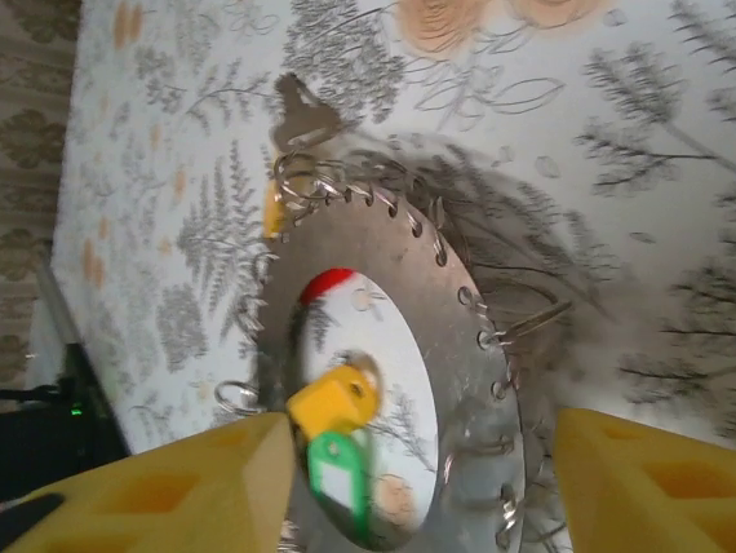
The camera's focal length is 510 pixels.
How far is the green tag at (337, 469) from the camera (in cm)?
17.0
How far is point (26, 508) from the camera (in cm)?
6.1
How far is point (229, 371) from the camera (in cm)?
24.7
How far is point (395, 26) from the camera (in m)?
0.17
